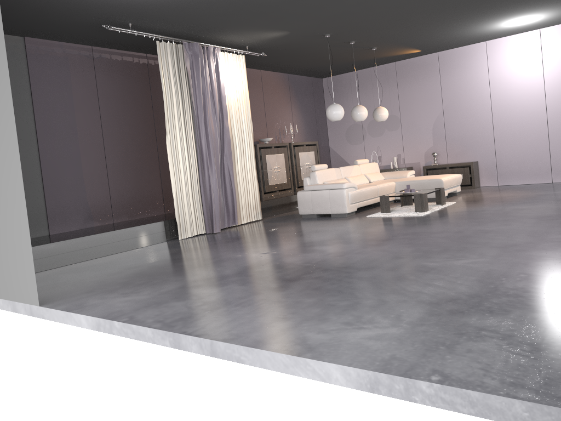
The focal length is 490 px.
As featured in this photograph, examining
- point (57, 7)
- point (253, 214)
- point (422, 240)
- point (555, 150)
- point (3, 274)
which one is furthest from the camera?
point (555, 150)

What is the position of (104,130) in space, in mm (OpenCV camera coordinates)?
(-2685, -861, 7420)

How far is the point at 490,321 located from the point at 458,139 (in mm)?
8641

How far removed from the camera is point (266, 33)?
766 centimetres

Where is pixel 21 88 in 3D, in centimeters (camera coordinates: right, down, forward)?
(-346, -131, 649)

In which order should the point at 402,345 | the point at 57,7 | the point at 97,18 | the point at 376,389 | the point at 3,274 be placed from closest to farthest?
1. the point at 376,389
2. the point at 402,345
3. the point at 3,274
4. the point at 57,7
5. the point at 97,18

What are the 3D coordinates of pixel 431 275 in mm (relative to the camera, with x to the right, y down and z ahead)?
(1112, 652, 3561)

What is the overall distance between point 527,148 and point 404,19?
4089mm

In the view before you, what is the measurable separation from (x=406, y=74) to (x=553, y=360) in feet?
32.2

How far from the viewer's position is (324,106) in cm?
1244

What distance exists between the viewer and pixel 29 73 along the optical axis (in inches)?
258

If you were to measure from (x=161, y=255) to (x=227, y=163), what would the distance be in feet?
7.56

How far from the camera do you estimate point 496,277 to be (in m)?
3.32

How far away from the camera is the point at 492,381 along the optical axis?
1.89 meters

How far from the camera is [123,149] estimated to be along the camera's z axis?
7658mm

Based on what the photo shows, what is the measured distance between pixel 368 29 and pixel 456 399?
7.11 metres

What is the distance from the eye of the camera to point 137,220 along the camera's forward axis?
7.58 metres

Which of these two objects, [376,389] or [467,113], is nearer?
[376,389]

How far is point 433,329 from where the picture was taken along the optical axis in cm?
249

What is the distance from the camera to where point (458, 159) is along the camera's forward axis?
1057 centimetres

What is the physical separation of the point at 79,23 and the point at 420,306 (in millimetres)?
5542

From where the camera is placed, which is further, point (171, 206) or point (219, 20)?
point (171, 206)

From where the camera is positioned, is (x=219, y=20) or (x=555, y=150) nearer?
(x=219, y=20)
